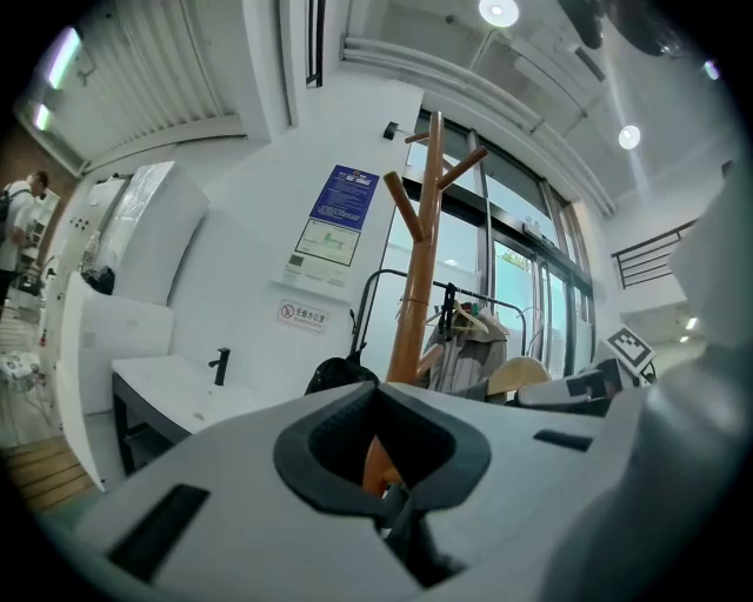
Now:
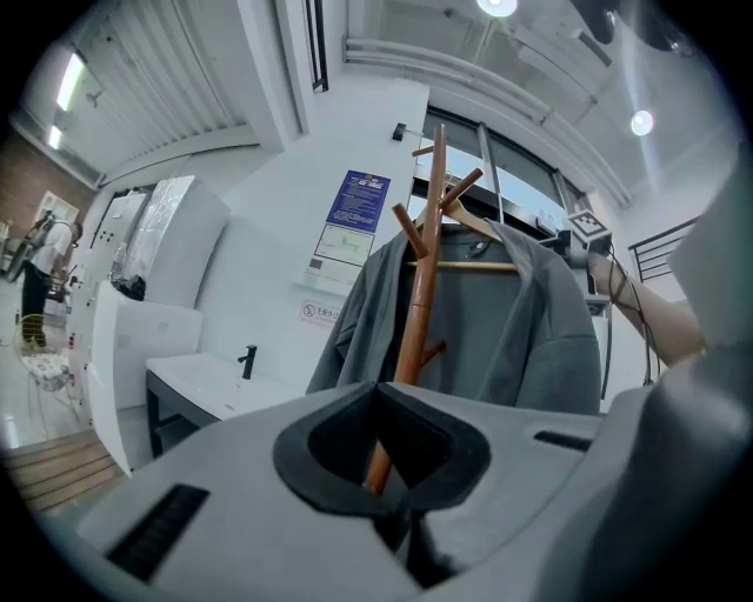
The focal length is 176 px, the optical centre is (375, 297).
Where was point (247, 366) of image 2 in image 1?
[220, 371]
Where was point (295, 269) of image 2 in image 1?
[274, 266]
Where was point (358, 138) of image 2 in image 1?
[348, 134]
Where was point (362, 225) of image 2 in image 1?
[348, 221]
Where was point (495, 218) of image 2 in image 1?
[483, 222]
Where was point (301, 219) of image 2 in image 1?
[283, 213]
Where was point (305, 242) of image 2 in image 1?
[285, 238]
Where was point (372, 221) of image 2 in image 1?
[358, 218]
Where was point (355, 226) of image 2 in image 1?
[340, 222]
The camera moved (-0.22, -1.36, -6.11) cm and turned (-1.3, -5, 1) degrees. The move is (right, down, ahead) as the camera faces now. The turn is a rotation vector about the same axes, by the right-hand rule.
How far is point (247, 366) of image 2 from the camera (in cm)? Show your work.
Same point in image 1: (220, 371)
Lens distortion: too large to triangulate
Estimated depth ≈ 74.4 cm
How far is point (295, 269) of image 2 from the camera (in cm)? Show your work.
Same point in image 1: (274, 266)
Lens distortion: too large to triangulate
Estimated depth ≈ 90.7 cm
